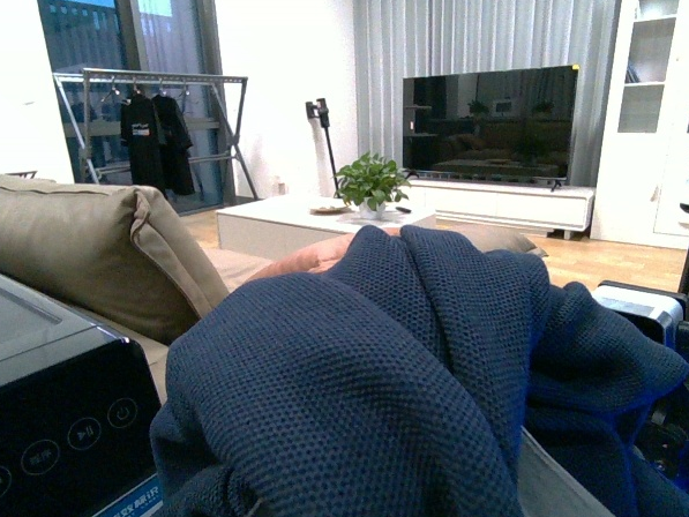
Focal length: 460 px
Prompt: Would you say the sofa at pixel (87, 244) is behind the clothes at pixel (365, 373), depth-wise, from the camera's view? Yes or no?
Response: Yes.

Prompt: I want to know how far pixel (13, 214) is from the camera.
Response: Roughly 77.1 cm from the viewpoint.

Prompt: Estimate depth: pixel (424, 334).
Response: The depth is 7.2 cm.

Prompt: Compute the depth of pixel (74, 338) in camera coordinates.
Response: It's 28.7 cm away.

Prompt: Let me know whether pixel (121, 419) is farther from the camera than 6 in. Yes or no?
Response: Yes.

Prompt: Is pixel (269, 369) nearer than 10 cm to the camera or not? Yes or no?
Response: Yes.

